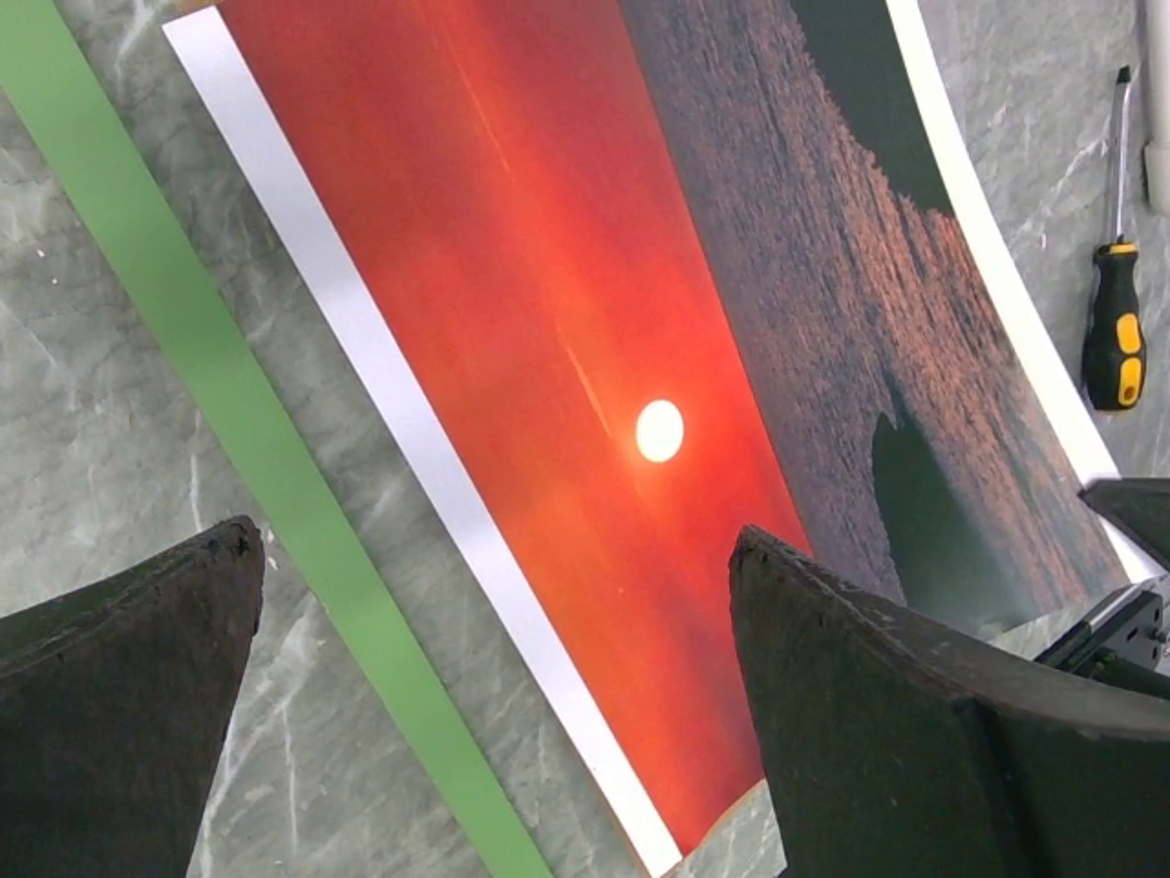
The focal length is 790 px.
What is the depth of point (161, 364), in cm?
23.3
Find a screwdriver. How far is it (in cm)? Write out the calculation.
Position in the image: (1112, 346)
Edges: (1114, 108), (1114, 410)
Apparent size = 410 - 108 = 302 px
Physical size ≈ 17.7 cm
Depth = focal length · physical size / apparent size = 790 · 17.7 / 302 = 46.3 cm
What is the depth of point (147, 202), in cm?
20.5
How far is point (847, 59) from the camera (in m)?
0.339
